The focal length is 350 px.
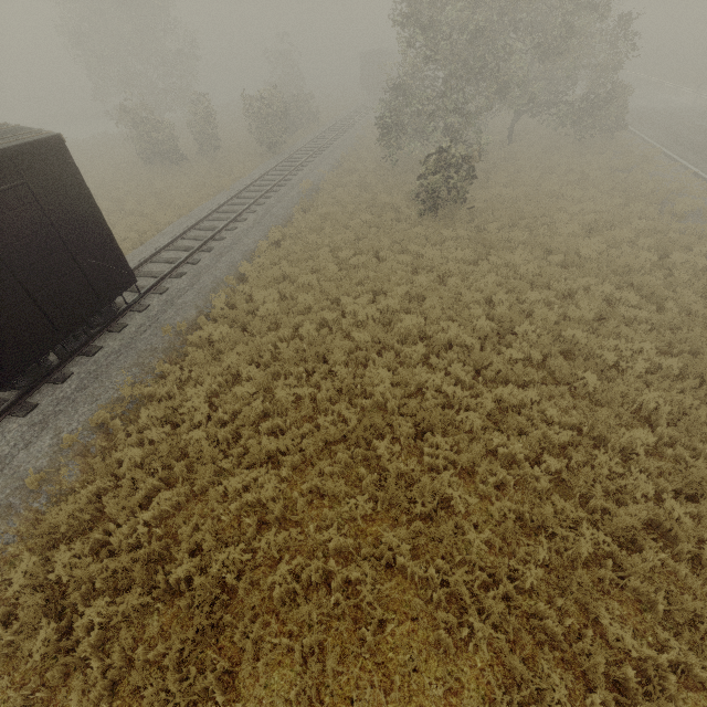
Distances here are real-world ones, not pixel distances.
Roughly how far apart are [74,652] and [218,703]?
2420 mm

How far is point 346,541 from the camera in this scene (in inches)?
232

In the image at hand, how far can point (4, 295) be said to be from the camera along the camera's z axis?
700 centimetres

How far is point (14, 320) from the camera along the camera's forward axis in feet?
23.7

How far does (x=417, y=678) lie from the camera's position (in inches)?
191

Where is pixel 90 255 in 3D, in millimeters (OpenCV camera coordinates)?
(-6463, -2398, 8672)

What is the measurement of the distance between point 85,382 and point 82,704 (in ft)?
21.5

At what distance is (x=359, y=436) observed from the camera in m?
7.51

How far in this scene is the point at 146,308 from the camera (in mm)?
11141

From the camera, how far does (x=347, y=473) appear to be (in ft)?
23.7

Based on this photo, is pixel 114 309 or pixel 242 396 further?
pixel 114 309

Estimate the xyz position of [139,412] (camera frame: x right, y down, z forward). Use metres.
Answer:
(-5.21, 1.44, 8.62)

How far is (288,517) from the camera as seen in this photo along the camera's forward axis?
6.61 metres

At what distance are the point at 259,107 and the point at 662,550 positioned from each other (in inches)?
1218

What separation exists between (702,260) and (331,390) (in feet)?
41.2

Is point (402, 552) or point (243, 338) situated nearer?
point (402, 552)

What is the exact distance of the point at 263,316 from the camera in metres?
11.4

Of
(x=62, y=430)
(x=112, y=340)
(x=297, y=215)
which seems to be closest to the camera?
(x=62, y=430)

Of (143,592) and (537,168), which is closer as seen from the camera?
(143,592)

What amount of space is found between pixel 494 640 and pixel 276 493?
4149mm

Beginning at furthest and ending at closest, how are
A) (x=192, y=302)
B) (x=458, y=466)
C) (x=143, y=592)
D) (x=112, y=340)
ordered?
(x=192, y=302) → (x=112, y=340) → (x=458, y=466) → (x=143, y=592)
